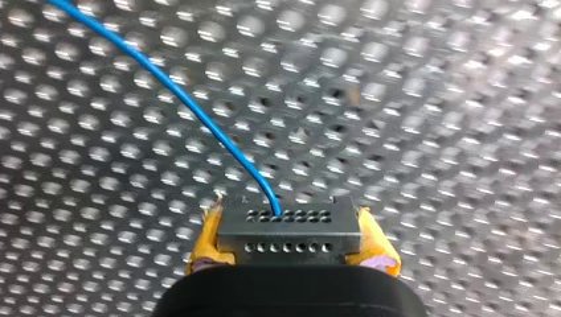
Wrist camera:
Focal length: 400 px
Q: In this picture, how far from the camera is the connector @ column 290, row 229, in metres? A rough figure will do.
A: Around 0.12 m
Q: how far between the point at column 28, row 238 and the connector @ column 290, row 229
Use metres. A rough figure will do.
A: Around 0.24 m
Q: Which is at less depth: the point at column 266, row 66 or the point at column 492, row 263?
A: The point at column 266, row 66
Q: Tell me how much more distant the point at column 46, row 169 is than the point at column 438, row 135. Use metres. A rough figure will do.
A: Around 0.04 m
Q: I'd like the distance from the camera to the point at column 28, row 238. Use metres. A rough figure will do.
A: Around 0.27 m
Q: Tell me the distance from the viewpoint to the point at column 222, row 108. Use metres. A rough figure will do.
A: Around 0.22 m
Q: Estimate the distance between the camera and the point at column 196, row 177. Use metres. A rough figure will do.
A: Around 0.24 m
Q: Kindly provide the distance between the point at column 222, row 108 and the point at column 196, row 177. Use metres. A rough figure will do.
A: Around 0.05 m
